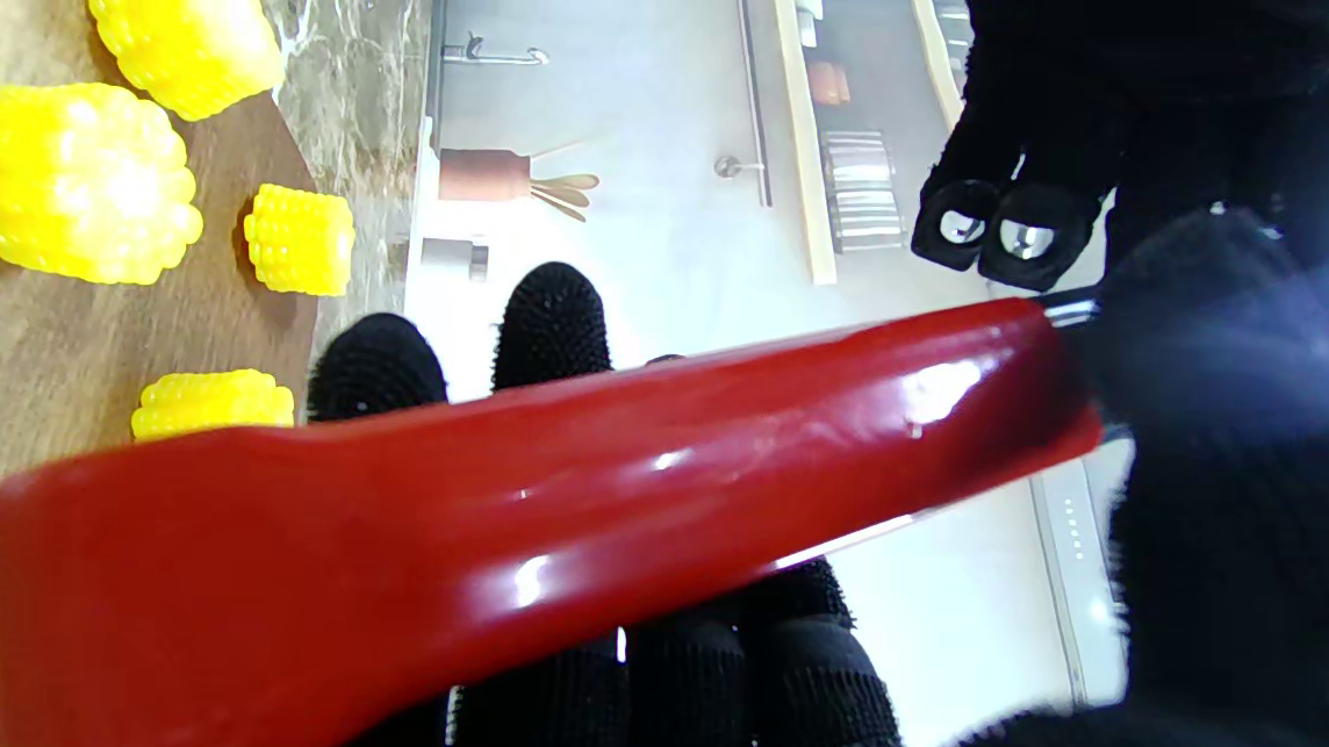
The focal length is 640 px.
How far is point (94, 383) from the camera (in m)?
0.188
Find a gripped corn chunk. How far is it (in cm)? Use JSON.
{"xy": [86, 213], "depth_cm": 15.0}
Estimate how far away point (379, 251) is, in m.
0.503
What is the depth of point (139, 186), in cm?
16.3
